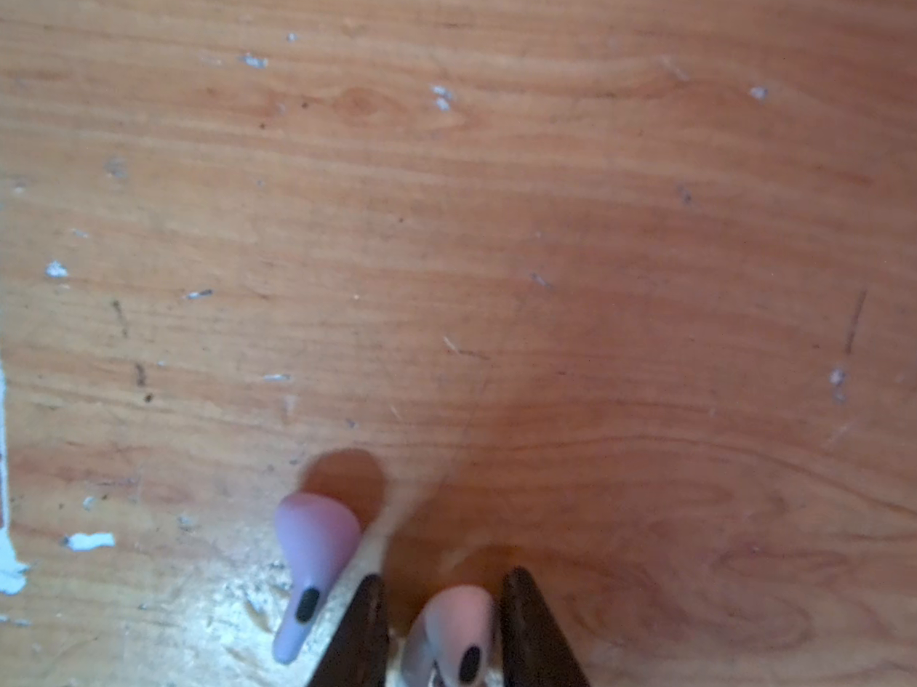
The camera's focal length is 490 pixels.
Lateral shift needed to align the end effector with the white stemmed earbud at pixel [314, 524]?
left: 2.3 cm
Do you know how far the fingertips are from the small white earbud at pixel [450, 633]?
approx. 0.6 cm
